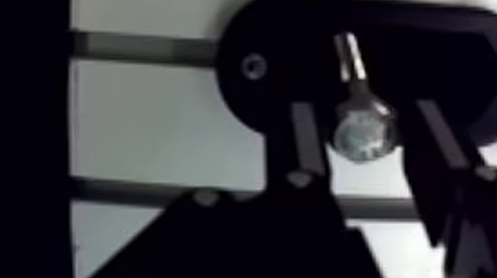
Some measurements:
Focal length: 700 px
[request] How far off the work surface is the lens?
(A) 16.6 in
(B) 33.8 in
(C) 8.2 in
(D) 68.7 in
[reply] C
